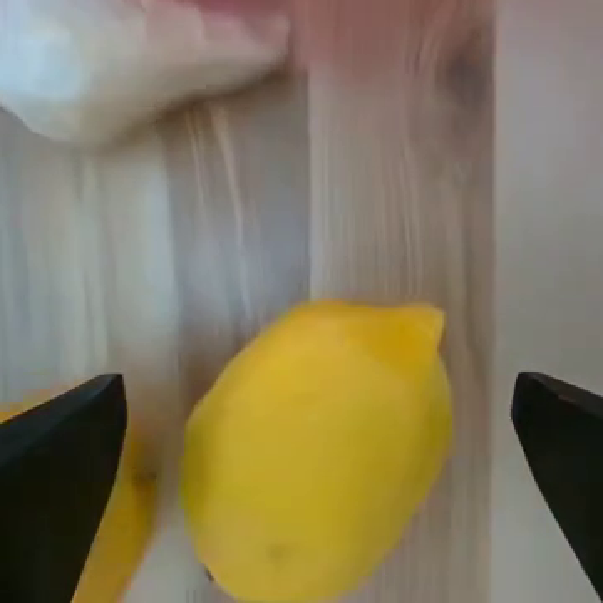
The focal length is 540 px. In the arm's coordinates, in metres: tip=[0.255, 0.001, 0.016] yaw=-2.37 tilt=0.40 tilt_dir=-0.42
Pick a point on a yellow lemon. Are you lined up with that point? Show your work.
Yellow lemon: pixel (319, 444)
Where the gripper would land: (320, 401)
Error right in the image ~ 0.000 m
Error up in the image ~ -0.007 m
Image right, in the arm's axes = (cos(yaw), sin(yaw)) = (cos(-2.37), sin(-2.37)) = (-0.717, -0.697)
Image up, in the arm's axes = (-sin(yaw), cos(yaw)) = (0.697, -0.717)
Move = error right * image right + error up * image up = 0.000 * (-0.717, -0.697) + (-0.007) * (0.697, -0.717) = (-0.005, 0.005) m
New position = tip + move = (0.255, 0.001) + (-0.005, 0.005) = (0.250, 0.006) m
Distance to move = sqrt((-0.005)**2 + 0.005**2) = 0.007 m
Lined up (within 0.02 m)? 0.007 < 0.02, so yes
